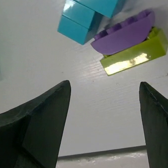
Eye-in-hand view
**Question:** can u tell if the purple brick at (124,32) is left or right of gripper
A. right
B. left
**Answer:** A. right

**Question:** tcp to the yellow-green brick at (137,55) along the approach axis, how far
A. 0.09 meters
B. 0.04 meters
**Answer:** B. 0.04 meters

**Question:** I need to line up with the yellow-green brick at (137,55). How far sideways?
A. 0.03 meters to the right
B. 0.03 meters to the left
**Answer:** A. 0.03 meters to the right

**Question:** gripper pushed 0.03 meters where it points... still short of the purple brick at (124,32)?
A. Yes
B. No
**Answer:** A. Yes

